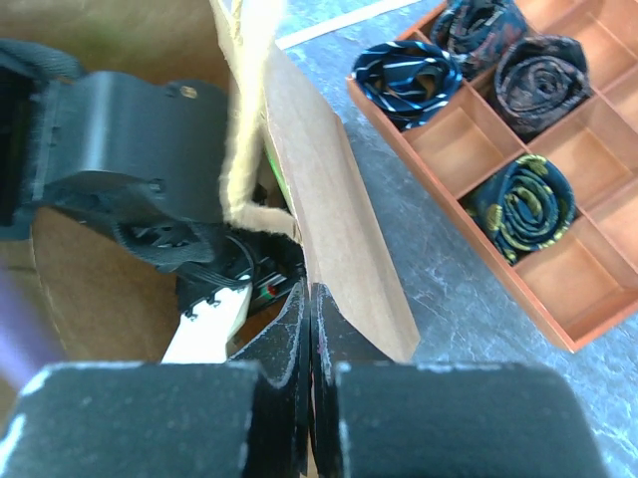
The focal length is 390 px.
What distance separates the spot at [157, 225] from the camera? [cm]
About 17.8 cm from the camera.
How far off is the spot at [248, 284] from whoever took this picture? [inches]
Its depth is about 9.1 in.
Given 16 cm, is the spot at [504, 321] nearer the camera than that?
no
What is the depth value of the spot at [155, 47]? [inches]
It's 9.5 in away.
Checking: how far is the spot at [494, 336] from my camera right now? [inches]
Around 15.9 in.
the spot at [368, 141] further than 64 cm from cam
no
